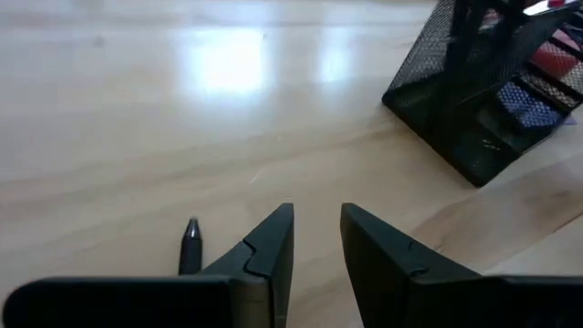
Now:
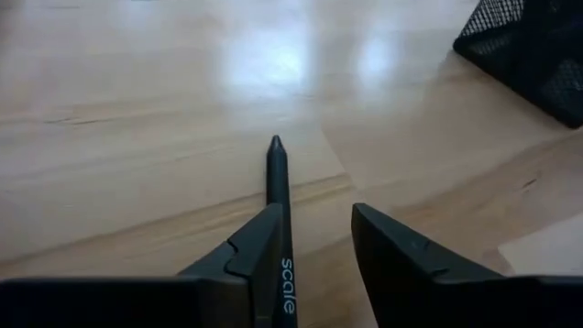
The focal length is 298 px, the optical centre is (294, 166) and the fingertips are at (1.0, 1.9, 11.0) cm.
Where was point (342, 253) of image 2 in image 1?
out of view
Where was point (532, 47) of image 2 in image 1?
[448, 104]
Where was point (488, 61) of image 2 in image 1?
[411, 117]
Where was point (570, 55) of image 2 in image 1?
[480, 109]
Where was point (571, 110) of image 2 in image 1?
[479, 170]
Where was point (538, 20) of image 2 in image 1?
[455, 73]
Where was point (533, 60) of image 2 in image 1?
[449, 117]
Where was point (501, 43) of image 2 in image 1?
[424, 95]
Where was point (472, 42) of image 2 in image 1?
[399, 94]
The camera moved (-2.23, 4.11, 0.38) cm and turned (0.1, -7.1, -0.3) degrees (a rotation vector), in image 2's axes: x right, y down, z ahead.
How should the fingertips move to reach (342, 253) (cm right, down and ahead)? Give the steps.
In image 1: out of view, so can't triangulate
Estimated depth: about 12.2 cm
Right of the camera = (x - centre x) * depth / focal length = (342 - 294) * 12.2 / 298 = 2.0 cm
Down from the camera = (y - centre y) * depth / focal length = (253 - 166) * 12.2 / 298 = 3.6 cm
From the fingertips = (right, down, depth) - fingertips = (2.0, 3.6, 12.2) - (1.0, 1.9, 11.0) = (1.0, 1.7, 1.2) cm
Would the fingertips close on that exact spot? no
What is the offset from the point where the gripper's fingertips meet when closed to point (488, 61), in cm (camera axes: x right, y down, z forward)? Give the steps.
In image 1: (411, 117)
Lens distortion: small
Without the rotation = (411, 117) rotated by (-0.1, 7.1, 0.3) degrees = (456, 115)
Parallax in y = 115 - 61 = 54 px
Pixels from centre = 115 - 166 = -51 px
Depth = (focal length * move down - pixels from centre * move ahead) / parallax = (298 * 4.11 - (-51) * 0.38) / 54 = (1224.78 - (-19.38)) / 54 = 1244.16 / 54 = 23.0 cm
Right of the camera: about 15.2 cm
Down from the camera: about -8.2 cm
From the fingertips = (right, down, depth) - fingertips = (15.2, -8.2, 23.0) - (1.0, 1.9, 11.0) = (14.2, -10.1, 12.0) cm
Would the fingertips close on that exact spot? no
